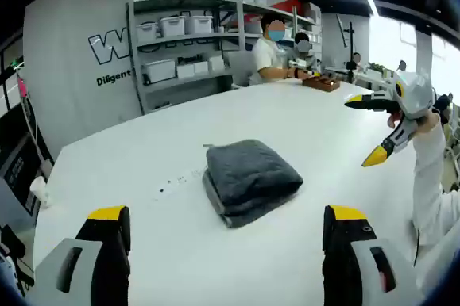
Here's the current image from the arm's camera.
Judging by the image, how wide do you think the dark grey towel located at (249, 176) is?
183 mm

Report the point-to-point distance between the white table located at (150, 151) and the dark grey towel located at (249, 176).
379 mm

Camera-wise, the white table located at (150, 151) or the dark grey towel located at (249, 176), which is closer?
the dark grey towel

